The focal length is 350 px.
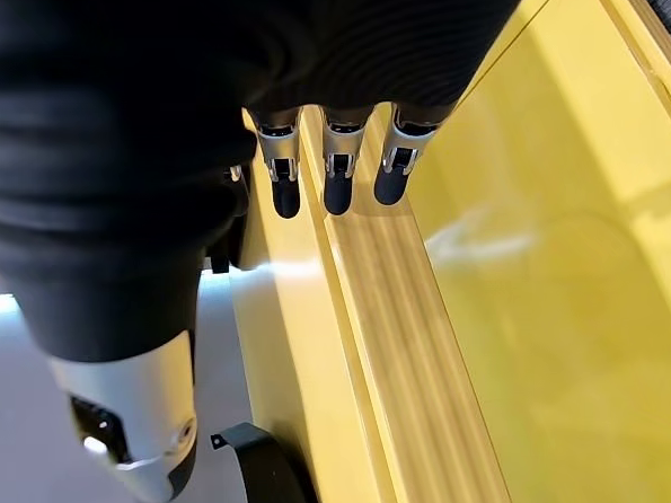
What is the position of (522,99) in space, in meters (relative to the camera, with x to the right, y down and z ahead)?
(0.172, -0.139, 0.341)

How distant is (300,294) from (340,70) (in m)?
0.116

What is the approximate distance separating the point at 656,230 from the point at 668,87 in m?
0.100

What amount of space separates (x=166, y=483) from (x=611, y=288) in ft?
1.061

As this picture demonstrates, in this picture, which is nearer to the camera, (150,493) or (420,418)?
(150,493)

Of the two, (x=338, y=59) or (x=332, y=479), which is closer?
(x=338, y=59)

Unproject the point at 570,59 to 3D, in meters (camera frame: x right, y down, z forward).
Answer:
(0.191, -0.157, 0.304)

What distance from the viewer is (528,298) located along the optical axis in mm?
344

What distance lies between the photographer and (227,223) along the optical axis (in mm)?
62

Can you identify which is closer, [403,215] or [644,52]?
[403,215]

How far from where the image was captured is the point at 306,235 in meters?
0.153

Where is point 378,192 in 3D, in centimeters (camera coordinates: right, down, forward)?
(1.6, -2.2, 13.7)

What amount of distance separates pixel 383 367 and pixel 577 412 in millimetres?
279

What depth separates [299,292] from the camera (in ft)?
0.564

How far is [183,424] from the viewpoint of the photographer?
77 mm

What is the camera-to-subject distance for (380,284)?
0.137 m

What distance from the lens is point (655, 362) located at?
0.258m

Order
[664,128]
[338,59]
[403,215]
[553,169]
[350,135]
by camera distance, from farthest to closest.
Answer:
[553,169] → [664,128] → [403,215] → [350,135] → [338,59]

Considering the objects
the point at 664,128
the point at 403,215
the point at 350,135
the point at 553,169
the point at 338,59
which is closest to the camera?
the point at 338,59

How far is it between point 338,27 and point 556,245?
32.2cm

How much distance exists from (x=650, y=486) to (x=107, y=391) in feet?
1.218

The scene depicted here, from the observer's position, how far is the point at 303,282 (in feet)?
0.539

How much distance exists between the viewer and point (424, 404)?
127 mm
